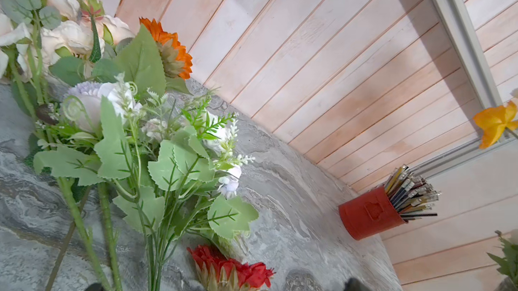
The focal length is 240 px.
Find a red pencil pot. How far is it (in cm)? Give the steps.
Position in the image: (369, 215)
Opposite edges: (345, 227), (391, 204)
Span in the image = √((391 - 345)² + (227 - 204)²) = 51 px
True span ≈ 11.4 cm
Distance from the camera = focal length · true span / span in the image = 240 · 11.4 / 51 = 53.6 cm
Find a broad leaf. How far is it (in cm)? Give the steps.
Position in the image: (112, 148)
Opposite edges: (106, 97), (117, 179)
Span in the image = √((117 - 106)² + (179 - 97)²) = 83 px
True span ≈ 5.9 cm
Distance from the camera = focal length · true span / span in the image = 240 · 5.9 / 83 = 17.1 cm
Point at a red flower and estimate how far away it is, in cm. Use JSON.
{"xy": [229, 278], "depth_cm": 23.4}
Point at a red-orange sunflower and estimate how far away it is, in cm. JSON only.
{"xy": [176, 59], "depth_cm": 35.3}
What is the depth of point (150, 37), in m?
0.291
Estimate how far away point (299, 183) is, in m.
0.552
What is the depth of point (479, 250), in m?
0.614
